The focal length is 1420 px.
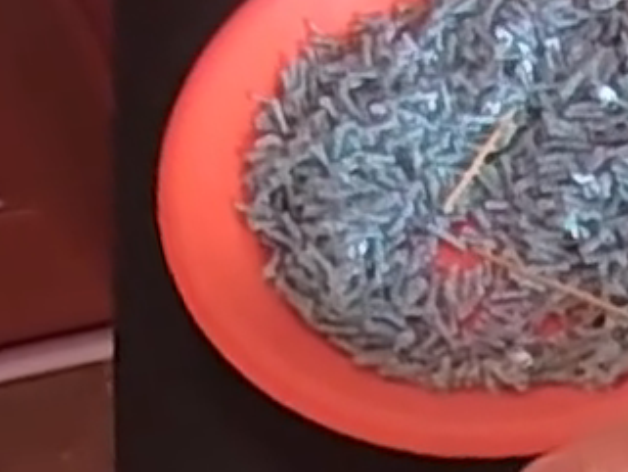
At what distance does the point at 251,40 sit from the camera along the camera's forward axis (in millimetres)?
446

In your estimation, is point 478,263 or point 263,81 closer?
point 478,263

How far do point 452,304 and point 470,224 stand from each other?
0.093 ft

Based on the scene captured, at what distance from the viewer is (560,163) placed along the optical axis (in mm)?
406

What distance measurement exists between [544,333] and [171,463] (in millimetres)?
111

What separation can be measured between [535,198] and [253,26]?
10.7cm

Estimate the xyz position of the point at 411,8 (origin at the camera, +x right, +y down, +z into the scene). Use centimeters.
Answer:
(3.1, -7.2, 45.4)

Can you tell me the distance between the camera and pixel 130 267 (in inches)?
16.77

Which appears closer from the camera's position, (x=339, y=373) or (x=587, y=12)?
(x=339, y=373)

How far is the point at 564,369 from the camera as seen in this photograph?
1.218 ft

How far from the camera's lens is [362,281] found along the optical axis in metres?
0.396

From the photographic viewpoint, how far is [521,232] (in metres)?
0.402

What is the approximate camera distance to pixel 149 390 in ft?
1.350

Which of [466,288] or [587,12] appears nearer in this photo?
[466,288]

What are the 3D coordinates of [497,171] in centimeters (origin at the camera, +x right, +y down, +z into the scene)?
(5.4, -1.9, 41.2)

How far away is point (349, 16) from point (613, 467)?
0.235m

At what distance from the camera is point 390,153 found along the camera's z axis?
415mm

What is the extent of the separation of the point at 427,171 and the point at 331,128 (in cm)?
3.3

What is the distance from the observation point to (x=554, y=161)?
407 mm

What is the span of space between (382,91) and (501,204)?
52 mm

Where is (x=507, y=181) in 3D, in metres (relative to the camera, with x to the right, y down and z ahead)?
(0.056, -0.016, 0.410)
